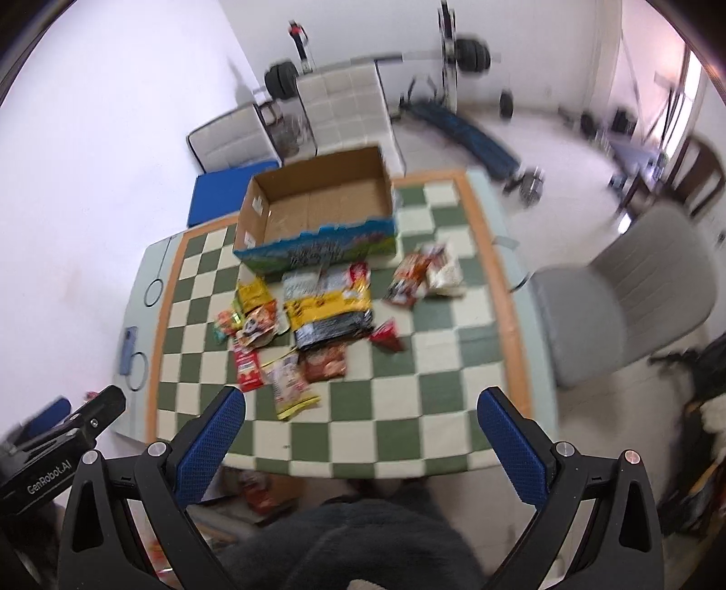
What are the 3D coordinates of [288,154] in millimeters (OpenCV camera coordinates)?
(-593, -1253, 2000)

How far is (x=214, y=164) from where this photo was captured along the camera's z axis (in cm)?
113.5

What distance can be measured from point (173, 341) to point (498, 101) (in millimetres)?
2790

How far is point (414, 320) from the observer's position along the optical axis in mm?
511

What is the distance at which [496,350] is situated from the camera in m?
0.458

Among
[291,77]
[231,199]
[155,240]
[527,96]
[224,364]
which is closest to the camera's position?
[224,364]

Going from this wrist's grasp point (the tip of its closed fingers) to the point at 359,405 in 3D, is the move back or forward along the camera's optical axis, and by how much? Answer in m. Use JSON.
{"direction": "forward", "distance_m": 0.341}

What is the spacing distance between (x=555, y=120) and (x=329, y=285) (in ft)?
9.133

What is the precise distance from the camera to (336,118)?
113.6cm

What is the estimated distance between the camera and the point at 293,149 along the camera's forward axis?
1.975 m

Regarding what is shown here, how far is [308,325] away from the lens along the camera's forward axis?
1.675 feet

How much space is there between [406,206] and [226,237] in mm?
499

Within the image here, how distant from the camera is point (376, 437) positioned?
442 millimetres

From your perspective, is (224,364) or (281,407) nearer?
(281,407)

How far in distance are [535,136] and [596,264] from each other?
165.4 cm

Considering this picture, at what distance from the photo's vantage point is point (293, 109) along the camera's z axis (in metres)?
1.840

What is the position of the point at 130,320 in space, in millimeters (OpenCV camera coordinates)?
(-761, 43, 695)

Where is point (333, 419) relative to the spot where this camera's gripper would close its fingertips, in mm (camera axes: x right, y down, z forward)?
(-50, 162, 339)

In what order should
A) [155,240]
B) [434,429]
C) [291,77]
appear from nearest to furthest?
[434,429], [155,240], [291,77]

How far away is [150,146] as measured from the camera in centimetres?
77.2

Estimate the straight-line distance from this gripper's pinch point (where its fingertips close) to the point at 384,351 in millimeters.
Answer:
375

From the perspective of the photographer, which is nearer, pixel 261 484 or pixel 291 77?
pixel 261 484

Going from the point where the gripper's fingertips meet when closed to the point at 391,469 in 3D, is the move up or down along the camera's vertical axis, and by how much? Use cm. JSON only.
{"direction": "down", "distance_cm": 23.6}

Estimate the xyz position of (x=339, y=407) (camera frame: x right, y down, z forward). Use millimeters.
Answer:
(-37, 177, 475)

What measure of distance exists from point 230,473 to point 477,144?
2.246 m

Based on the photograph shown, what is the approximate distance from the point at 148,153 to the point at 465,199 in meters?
1.194

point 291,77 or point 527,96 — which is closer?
point 291,77
